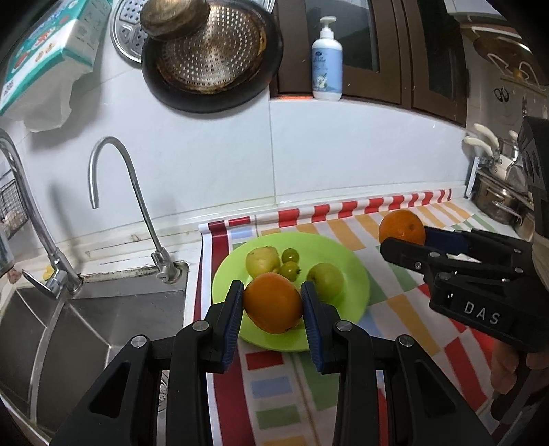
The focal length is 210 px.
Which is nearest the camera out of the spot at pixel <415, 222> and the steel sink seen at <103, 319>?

the spot at pixel <415, 222>

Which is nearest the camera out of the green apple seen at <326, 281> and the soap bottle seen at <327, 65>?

the green apple

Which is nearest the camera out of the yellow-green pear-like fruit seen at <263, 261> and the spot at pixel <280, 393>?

the spot at pixel <280, 393>

